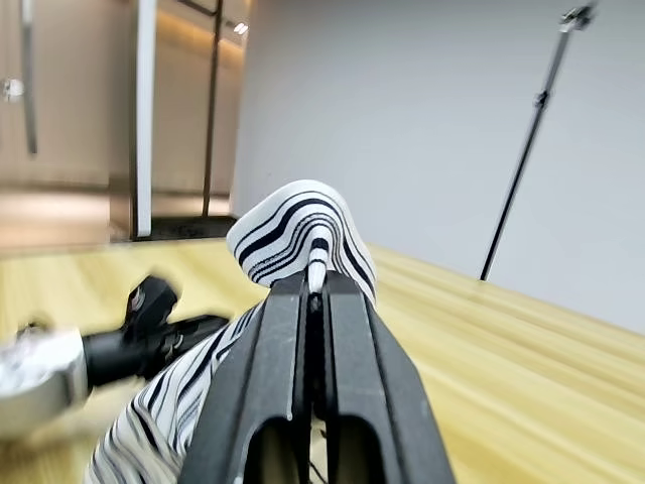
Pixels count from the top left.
How far from the camera would you say the spot at pixel (477, 415) is?
A. 14.3 in
B. 8.4 in
=> A
How far back from the lens is the spot at pixel (371, 290)?
A. 9.7 in
B. 5.6 in
=> B
Depth estimate for the spot at pixel (454, 408), please.
A. 21.1 in
B. 14.5 in
=> B
Work out how far the spot at pixel (454, 408) is from the spot at pixel (308, 245).
A. 13.8 in
B. 8.1 in
=> A
